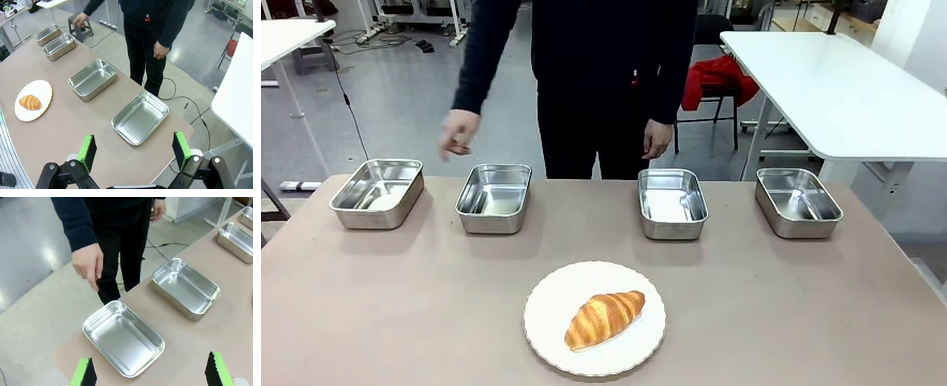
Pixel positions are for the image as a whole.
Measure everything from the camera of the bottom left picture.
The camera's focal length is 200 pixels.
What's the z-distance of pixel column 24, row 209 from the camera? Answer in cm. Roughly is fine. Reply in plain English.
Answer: Along the camera's viewing axis, pixel column 24, row 209 is 262 cm out.
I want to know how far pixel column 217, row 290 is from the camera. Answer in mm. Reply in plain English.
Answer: From the viewpoint of this photo, pixel column 217, row 290 is 534 mm away.
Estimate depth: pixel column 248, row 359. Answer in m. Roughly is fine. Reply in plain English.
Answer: Relative to the camera, pixel column 248, row 359 sits at a depth of 0.46 m.
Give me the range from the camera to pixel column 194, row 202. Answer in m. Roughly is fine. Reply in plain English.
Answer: The camera sees pixel column 194, row 202 at a depth of 2.19 m.
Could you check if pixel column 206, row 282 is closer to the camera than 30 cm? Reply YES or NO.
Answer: NO
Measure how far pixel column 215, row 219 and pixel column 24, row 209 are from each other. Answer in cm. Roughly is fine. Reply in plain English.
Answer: A string stretched from pixel column 215, row 219 to pixel column 24, row 209 would measure 273 cm.
